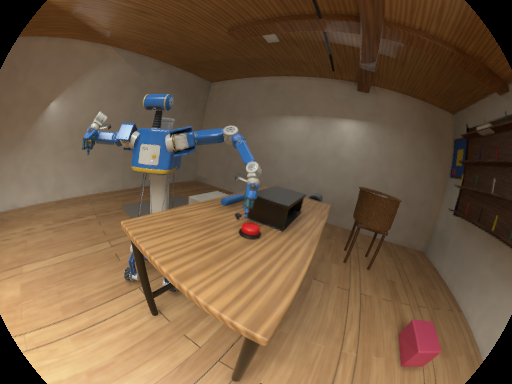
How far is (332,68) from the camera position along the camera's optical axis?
2189mm

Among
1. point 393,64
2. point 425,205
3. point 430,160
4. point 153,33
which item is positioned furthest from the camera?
point 425,205

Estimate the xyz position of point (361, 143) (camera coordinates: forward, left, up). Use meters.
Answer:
(2.730, -2.001, 0.920)

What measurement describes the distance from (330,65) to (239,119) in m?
2.449

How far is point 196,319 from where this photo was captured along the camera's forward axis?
911mm

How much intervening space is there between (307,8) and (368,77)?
1.533 meters

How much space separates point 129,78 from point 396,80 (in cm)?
504.5

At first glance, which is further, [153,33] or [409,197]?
[409,197]

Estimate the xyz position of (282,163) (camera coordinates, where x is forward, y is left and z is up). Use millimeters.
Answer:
(3570, -563, 605)

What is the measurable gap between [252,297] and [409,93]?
13.027 ft

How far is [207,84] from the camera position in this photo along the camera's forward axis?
4103mm

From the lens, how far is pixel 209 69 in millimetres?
3269

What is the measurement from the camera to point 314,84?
295.4cm

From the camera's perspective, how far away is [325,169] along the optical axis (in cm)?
315.3

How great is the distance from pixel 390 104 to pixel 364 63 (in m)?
1.255

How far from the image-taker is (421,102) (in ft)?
6.226

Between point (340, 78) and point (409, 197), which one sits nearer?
point (409, 197)

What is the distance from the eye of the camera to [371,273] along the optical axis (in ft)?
5.435

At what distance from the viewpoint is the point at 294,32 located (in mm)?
1612

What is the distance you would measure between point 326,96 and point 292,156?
4.858 feet

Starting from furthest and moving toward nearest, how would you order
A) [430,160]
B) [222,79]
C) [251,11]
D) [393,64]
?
1. [222,79]
2. [430,160]
3. [393,64]
4. [251,11]

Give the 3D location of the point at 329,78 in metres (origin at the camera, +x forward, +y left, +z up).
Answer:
(2.769, -1.520, 2.348)

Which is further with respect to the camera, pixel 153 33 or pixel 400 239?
pixel 400 239
